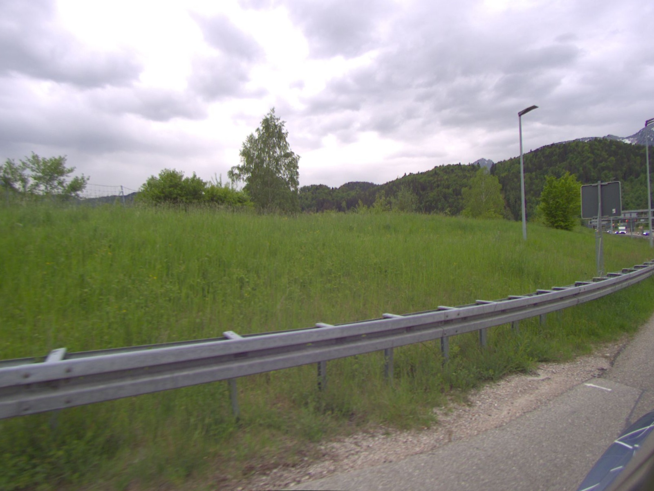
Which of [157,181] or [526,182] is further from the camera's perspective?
[526,182]

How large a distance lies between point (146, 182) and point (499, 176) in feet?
156

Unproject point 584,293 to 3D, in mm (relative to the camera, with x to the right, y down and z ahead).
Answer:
(4611, 823, 7602)

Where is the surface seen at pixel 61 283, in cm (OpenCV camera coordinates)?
(-366, 50, 539)

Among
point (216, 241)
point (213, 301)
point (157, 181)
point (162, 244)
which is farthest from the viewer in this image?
point (157, 181)

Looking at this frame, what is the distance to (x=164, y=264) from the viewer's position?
21.8 feet

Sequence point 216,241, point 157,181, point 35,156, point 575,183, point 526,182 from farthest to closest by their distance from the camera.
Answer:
point 575,183, point 526,182, point 157,181, point 35,156, point 216,241

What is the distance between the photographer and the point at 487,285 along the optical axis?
9.09 meters

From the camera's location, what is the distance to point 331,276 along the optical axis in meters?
7.92

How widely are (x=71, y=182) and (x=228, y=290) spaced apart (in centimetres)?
1005

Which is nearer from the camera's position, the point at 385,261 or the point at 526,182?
the point at 385,261

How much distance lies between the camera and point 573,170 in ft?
136

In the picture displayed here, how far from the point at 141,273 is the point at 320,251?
153 inches

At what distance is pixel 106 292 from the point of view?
5286mm

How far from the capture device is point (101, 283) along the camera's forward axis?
18.2ft

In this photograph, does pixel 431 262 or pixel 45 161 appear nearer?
pixel 431 262

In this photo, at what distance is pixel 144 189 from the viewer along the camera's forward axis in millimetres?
16989

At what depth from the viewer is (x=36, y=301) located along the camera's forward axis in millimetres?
4806

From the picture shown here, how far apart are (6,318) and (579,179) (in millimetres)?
49332

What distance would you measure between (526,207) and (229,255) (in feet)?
51.9

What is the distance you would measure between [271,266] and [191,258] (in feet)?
4.58

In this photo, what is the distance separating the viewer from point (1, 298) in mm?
4892

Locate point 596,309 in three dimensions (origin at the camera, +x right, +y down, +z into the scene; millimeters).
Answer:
(4908, 1114, 7744)
